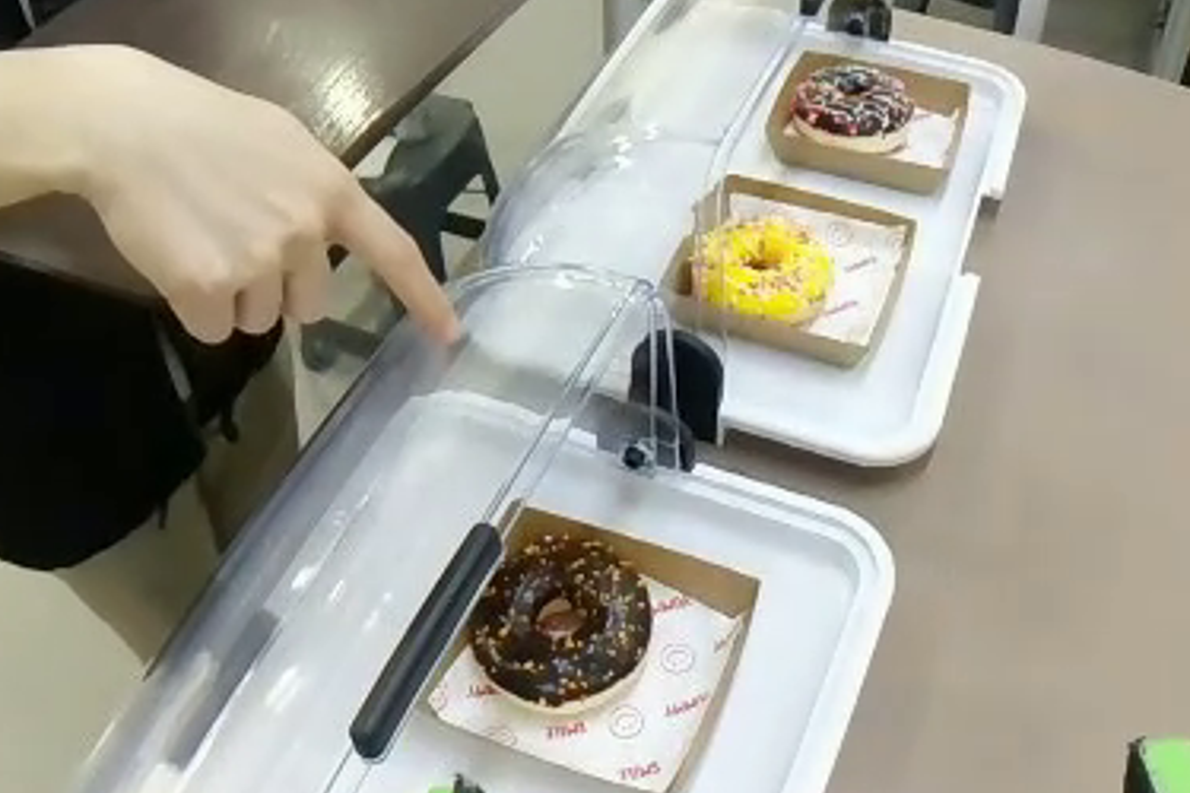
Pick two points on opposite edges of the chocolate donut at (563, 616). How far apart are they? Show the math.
Physical size ≈ 8.9 cm
Edges: (509, 692), (618, 556)
Size in pixels = √((618 − 509)² + (692 − 556)²) = 174 px
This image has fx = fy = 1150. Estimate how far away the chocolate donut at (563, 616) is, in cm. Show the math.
Distance from the camera = focal length × physical size ÷ size in pixels = 1150 × 8.9 ÷ 174 = 58.8 cm
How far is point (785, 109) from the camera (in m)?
0.849
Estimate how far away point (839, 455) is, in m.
0.649
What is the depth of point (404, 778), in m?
0.539
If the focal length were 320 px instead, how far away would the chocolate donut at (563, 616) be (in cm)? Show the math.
Distance from the camera = focal length × physical size ÷ size in pixels = 320 × 8.9 ÷ 174 = 16.4 cm
